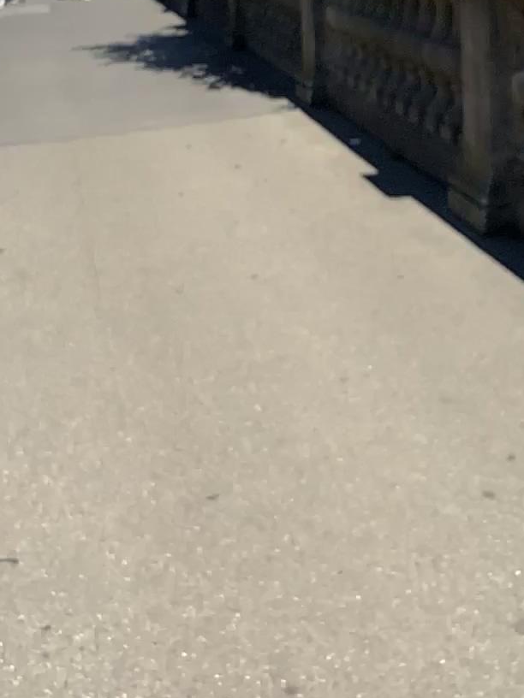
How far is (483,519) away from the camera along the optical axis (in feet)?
9.76

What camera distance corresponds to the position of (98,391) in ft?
12.5

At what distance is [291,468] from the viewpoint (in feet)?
10.8

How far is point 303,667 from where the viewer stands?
253 centimetres

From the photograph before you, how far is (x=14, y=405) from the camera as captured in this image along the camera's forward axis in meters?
3.76

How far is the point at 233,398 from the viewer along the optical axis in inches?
146

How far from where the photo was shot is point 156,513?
313 cm
